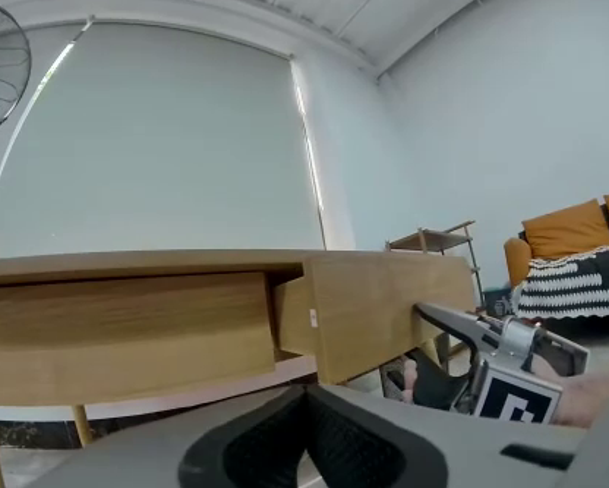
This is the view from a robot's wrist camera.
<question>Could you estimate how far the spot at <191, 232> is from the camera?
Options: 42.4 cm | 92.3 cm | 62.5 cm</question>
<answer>92.3 cm</answer>
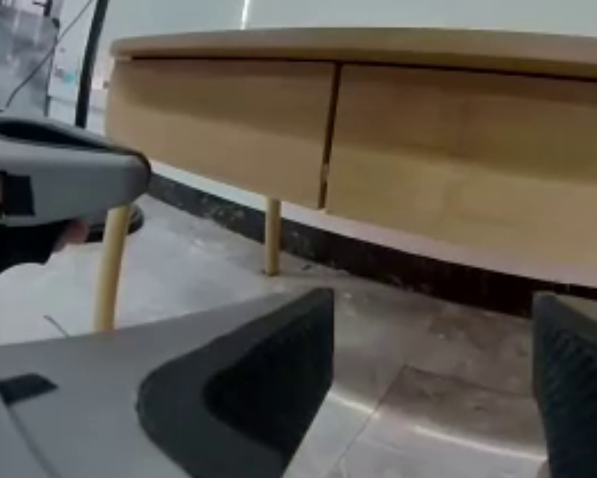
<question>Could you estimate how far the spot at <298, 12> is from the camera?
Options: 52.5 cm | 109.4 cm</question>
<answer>109.4 cm</answer>
